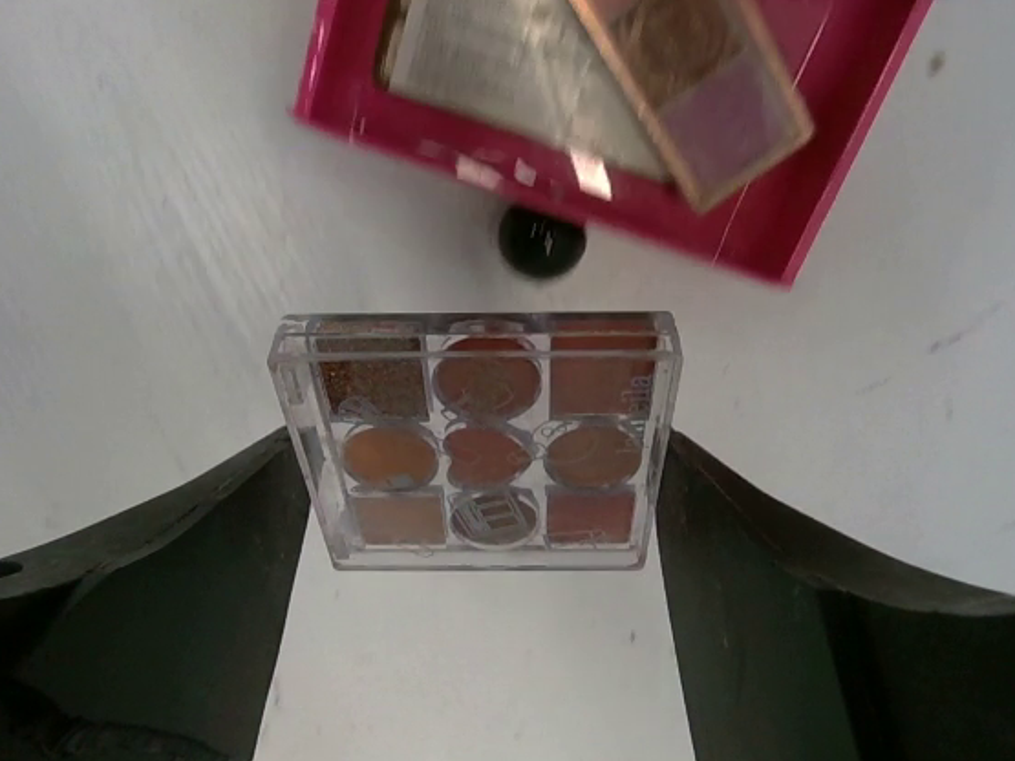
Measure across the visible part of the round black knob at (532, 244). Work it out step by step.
Real size ≈ 3.1 cm
Edge pixels: (499, 234), (579, 259)
Size in pixels = √((579 − 499)² + (259 − 234)²) = 84 px
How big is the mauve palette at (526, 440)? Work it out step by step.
Real size ≈ 6.6 cm
Edge pixels: (293, 440), (666, 440)
Size in pixels = 666 − 293 = 373 px
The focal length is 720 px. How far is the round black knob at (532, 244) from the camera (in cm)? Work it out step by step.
Distance from the camera = focal length × real size ÷ size in pixels = 720 × 3.1 ÷ 84 = 26.6 cm
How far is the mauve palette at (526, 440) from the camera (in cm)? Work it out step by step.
Distance from the camera = focal length × real size ÷ size in pixels = 720 × 6.6 ÷ 373 = 12.7 cm
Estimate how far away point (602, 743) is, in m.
0.346
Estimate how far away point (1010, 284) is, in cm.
30.0
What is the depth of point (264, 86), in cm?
24.4
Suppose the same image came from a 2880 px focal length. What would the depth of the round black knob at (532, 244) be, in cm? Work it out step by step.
Distance from the camera = focal length × real size ÷ size in pixels = 2880 × 3.1 ÷ 84 = 106.3 cm
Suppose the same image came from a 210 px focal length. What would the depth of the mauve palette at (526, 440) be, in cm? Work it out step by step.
Distance from the camera = focal length × real size ÷ size in pixels = 210 × 6.6 ÷ 373 = 3.7 cm
